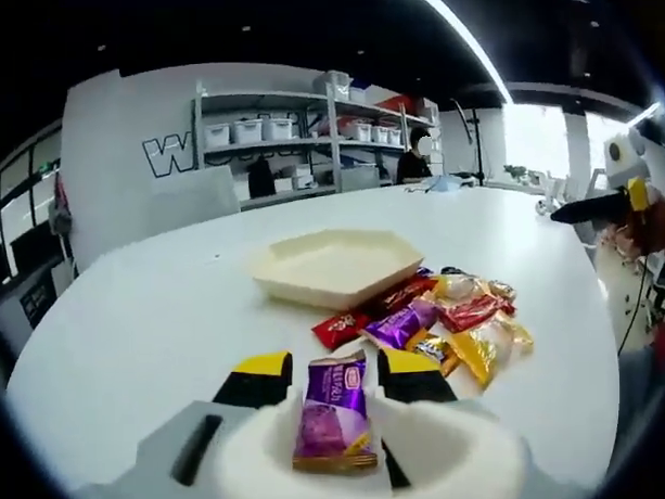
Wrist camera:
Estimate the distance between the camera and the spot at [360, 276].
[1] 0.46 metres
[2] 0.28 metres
2
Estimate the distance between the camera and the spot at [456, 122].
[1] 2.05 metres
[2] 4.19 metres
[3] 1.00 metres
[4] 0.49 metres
2
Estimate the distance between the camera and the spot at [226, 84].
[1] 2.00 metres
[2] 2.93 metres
1
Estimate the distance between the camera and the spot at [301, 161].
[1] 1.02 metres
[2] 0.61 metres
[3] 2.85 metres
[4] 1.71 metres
3
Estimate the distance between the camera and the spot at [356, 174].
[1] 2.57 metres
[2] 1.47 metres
1
